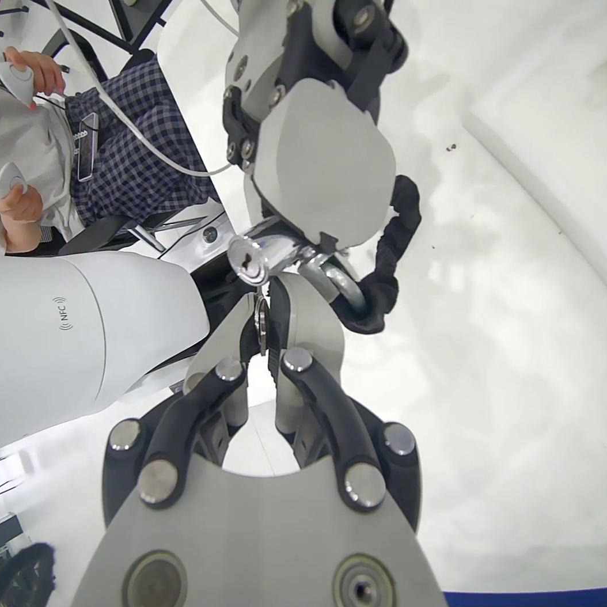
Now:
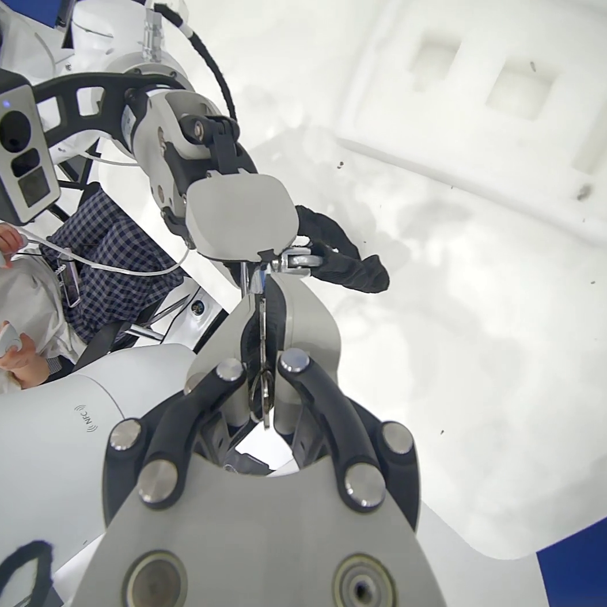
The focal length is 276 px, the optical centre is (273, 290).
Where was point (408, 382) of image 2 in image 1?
[404, 405]
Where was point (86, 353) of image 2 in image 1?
[81, 236]
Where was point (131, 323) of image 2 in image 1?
[137, 223]
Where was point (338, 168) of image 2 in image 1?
[447, 150]
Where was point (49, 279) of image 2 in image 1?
[65, 141]
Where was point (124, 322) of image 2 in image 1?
[130, 219]
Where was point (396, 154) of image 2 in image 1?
[528, 167]
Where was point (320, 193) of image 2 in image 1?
[411, 170]
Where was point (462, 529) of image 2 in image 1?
hidden
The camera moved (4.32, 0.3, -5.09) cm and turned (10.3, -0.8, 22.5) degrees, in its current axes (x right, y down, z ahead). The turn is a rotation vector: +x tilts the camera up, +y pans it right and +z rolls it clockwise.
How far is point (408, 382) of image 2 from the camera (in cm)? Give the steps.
Match in image 1: (404, 405)
Lens distortion: small
Without the rotation = (404, 405) rotated by (-10.3, 0.8, -22.5) degrees = (466, 401)
Parallax in x = 466 - 408 = 58 px
Pixels from centre = 466 - 273 = 193 px
Depth = (focal length · move right - pixels from centre · move ahead) / parallax = (276 · 4.32 - 193 · (-5.09)) / 58 = (1192.32 - (-982.37)) / 58 = 2174.69 / 58 = 37.5 cm
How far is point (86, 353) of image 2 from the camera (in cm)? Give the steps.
Match in image 1: (81, 236)
Lens distortion: small
Without the rotation = (81, 236) rotated by (-10.3, 0.8, -22.5) degrees = (89, 361)
Parallax in y = 361 - 353 = 8 px, too small to triangulate
Depth ≈ 68.4 cm
